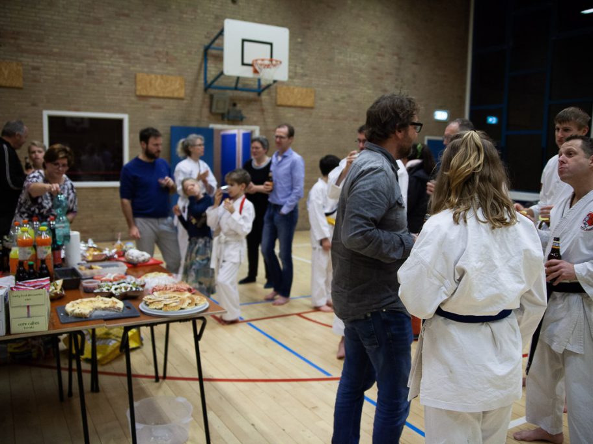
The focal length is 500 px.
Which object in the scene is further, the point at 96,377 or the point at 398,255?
the point at 96,377

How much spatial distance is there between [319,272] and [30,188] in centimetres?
278

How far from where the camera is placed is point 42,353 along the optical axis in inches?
153

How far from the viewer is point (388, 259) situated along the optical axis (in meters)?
1.98

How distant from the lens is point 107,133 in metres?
9.37

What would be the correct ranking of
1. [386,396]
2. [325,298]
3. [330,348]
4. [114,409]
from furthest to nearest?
[325,298] → [330,348] → [114,409] → [386,396]

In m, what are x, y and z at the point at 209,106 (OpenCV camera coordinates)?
(-1.76, -2.33, 10.19)

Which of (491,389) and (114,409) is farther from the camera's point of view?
(114,409)

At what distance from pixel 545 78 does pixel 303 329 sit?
1029 centimetres

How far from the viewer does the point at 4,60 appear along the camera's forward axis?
8.38 meters

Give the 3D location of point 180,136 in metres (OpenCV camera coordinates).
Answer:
(-2.23, -1.65, 9.76)

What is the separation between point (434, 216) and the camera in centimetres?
179

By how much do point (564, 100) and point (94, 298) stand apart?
38.6 feet

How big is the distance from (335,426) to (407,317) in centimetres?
60

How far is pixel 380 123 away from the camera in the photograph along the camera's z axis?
209cm

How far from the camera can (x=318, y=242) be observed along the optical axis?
5033 millimetres

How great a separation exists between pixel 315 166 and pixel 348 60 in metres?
2.57

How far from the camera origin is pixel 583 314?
2486 millimetres

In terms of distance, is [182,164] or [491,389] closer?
[491,389]

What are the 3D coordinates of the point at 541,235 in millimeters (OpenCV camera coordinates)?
(1370, 73, 2805)

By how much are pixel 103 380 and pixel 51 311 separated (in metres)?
1.14

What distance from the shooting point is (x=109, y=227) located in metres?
9.51

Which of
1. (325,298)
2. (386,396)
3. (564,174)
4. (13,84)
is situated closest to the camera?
(386,396)
